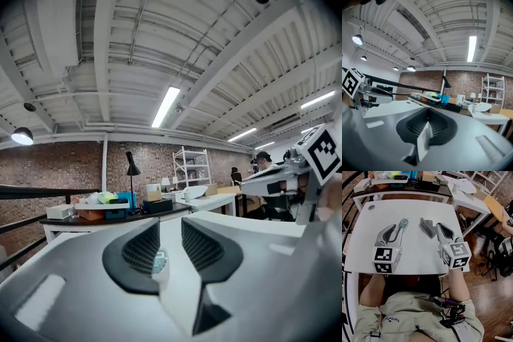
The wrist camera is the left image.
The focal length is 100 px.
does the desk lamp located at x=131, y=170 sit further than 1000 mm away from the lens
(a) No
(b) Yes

(a) No

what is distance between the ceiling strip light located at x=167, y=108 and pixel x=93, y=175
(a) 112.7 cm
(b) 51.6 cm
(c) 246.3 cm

(c) 246.3 cm

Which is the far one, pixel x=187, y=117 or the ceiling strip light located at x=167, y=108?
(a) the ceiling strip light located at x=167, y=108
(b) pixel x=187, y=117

(b) pixel x=187, y=117

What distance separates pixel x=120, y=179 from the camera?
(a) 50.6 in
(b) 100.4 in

(b) 100.4 in

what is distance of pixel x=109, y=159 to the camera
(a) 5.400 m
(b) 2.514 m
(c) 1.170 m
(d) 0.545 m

(b) 2.514 m

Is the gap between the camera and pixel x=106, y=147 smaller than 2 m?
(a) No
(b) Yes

(a) No

